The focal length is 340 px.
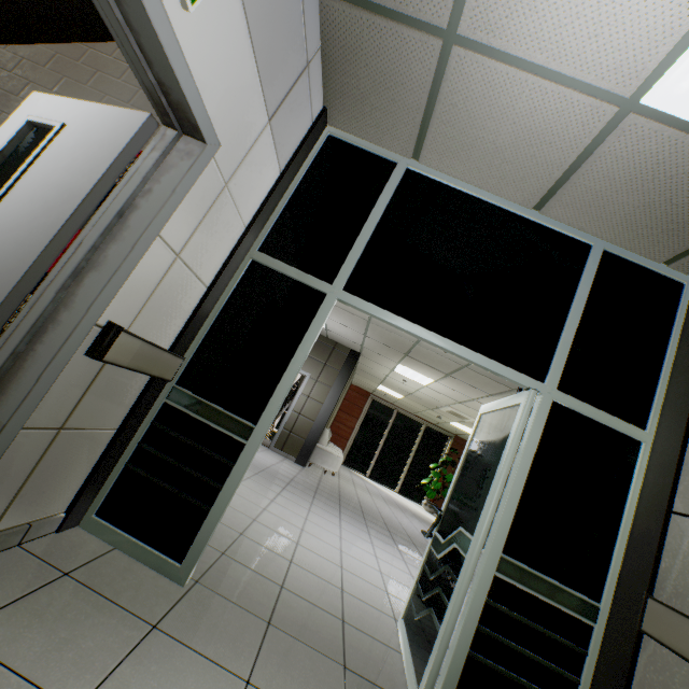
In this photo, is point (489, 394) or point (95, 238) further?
point (489, 394)

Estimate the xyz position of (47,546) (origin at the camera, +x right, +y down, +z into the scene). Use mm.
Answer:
(-1527, 1039, 1773)

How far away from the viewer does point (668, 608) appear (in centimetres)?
168

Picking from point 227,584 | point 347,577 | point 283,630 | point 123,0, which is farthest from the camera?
point 347,577

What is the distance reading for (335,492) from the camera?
291 inches

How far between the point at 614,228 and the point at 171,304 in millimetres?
3013

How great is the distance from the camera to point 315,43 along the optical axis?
85.4 inches

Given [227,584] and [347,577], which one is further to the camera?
[347,577]

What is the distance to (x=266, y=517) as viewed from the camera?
12.5 ft

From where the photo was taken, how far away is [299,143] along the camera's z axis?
2.56 m

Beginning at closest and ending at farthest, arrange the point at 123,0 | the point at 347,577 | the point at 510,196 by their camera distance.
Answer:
the point at 123,0, the point at 510,196, the point at 347,577

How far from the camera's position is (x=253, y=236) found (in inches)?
97.3

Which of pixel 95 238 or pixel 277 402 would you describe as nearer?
pixel 95 238

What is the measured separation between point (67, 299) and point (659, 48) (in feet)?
9.26

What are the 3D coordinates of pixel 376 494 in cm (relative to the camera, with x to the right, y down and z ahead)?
(97, 457, 1048)

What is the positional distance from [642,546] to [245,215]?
314 cm

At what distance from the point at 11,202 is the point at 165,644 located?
7.04ft

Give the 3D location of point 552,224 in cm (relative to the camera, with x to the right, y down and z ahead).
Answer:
(158, -91, 261)

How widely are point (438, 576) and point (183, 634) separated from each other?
65.5 inches

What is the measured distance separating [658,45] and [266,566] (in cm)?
385

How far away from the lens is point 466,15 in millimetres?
1747

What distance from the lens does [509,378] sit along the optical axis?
2.32m

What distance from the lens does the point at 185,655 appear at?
5.07ft
